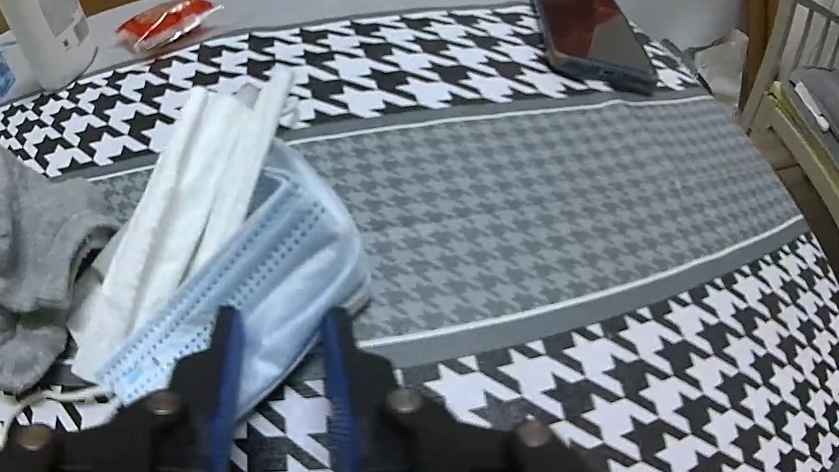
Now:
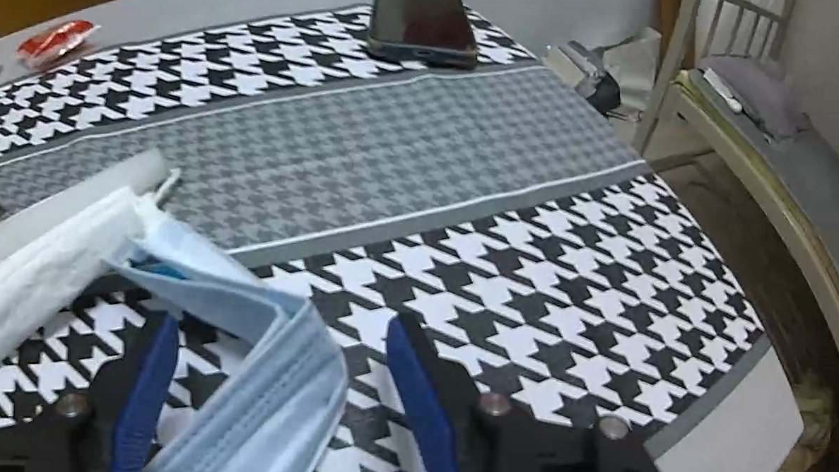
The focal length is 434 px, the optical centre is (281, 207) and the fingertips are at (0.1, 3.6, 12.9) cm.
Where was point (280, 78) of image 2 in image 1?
[463, 88]
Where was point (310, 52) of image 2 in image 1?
[486, 58]
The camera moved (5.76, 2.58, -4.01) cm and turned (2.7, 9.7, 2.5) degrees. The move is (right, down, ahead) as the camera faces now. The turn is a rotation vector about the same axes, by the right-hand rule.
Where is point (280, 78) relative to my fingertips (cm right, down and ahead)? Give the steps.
Match in image 1: (463, 88)
Lens distortion: too large to triangulate
Depth by eye ≈ 26.6 cm
Right of the camera ≈ 0.0 cm
Down from the camera ≈ -8.2 cm
From the fingertips = (right, down, depth) − fingertips = (0.0, -8.2, 26.6) − (0.1, 3.6, 12.9) = (-0.1, -11.8, 13.7) cm
Is that point where the fingertips would close? no
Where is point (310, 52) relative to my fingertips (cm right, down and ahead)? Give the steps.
Match in image 1: (486, 58)
Lens distortion: too large to triangulate
Depth by eye ≈ 28.8 cm
Right of the camera ≈ 2.0 cm
Down from the camera ≈ -10.8 cm
From the fingertips = (right, down, depth) − fingertips = (2.0, -10.8, 28.8) − (0.1, 3.6, 12.9) = (1.9, -14.4, 15.9) cm
Is that point where the fingertips would close? no
